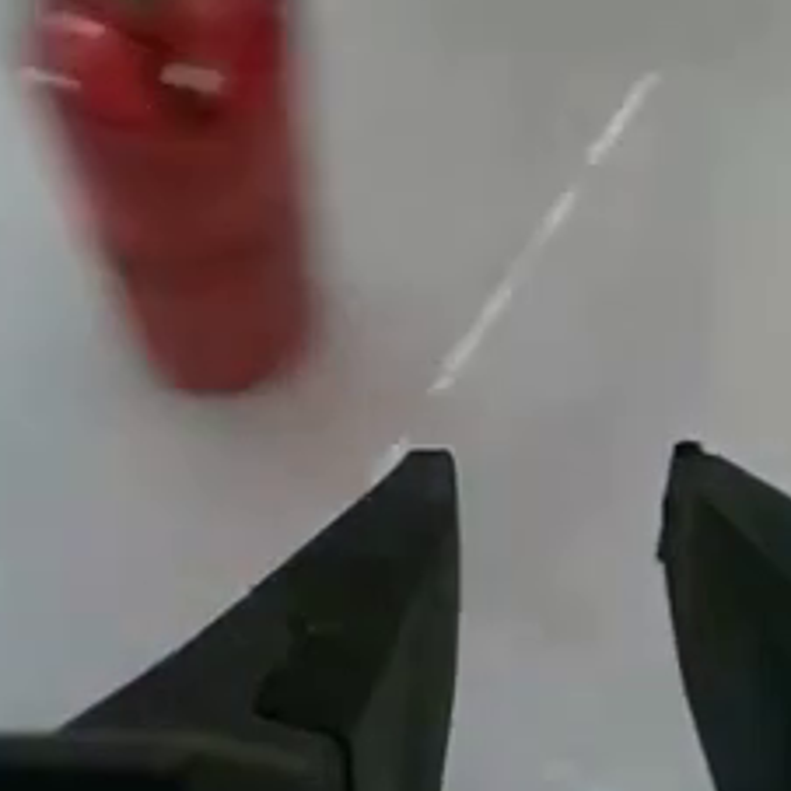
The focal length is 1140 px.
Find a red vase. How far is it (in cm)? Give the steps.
Location: (162, 15)
Opposite edges: (61, 139), (295, 117)
Size in the image = sqrt((295 - 61)^2 + (139 - 117)^2) = 235 px
Real size ≈ 4.3 cm
Distance = focal length * real size / size in the image = 1140 * 4.3 / 235 = 20.9 cm
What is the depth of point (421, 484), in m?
0.098
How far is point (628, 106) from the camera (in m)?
0.346
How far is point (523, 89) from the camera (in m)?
0.347
